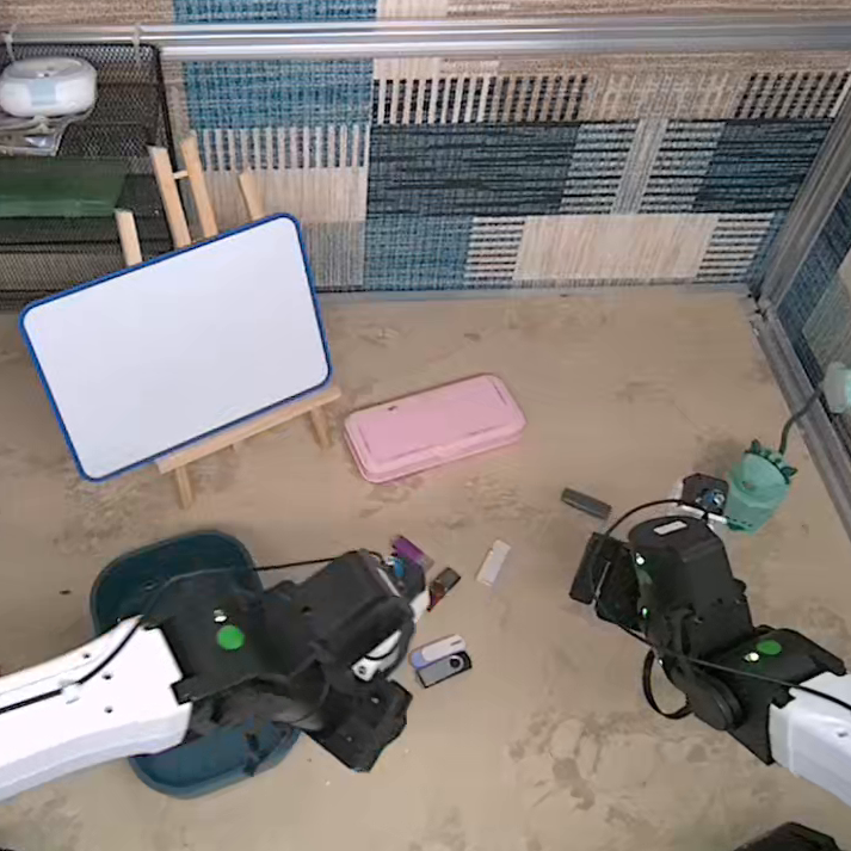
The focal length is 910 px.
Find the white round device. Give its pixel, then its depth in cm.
(38, 85), 88.8 cm
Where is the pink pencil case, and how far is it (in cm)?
(441, 424), 107.0 cm
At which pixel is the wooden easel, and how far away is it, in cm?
(178, 171), 87.2 cm
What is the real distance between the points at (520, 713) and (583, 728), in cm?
5.9
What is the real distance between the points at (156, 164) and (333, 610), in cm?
49.4
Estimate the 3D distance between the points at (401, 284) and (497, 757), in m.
0.644
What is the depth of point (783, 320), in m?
1.251
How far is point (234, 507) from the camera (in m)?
1.034
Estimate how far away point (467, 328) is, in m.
1.204
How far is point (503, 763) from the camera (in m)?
0.852
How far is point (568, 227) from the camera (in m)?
1.199
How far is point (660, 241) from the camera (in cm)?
122.0
